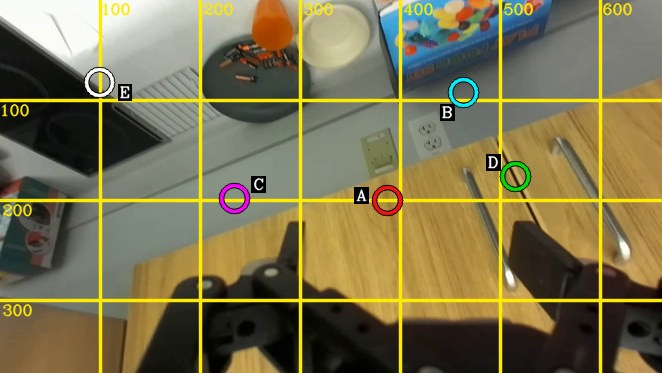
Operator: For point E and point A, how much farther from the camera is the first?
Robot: about 455 millimeters
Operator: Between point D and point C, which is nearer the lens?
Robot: point D
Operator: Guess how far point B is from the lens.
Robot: about 834 millimeters
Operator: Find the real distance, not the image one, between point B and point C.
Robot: about 602 millimeters
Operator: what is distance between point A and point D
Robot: about 126 millimeters
